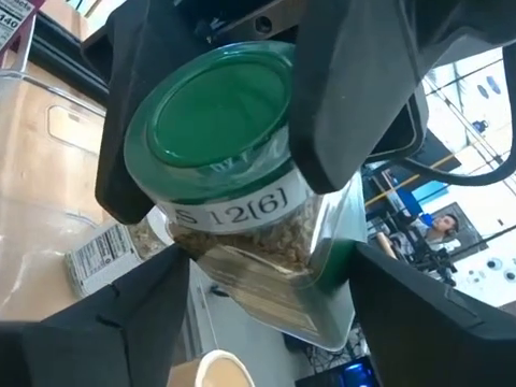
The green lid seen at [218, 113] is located 0.055 meters from the end effector's fingertips.
